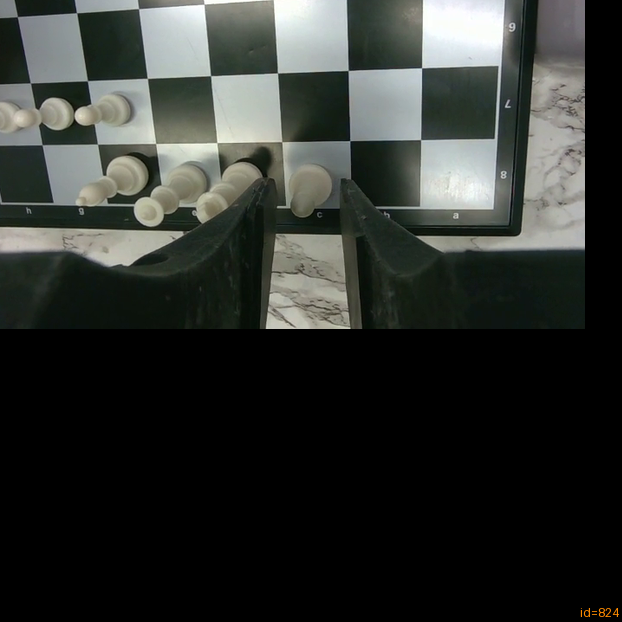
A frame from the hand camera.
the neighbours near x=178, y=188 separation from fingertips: 62 mm.
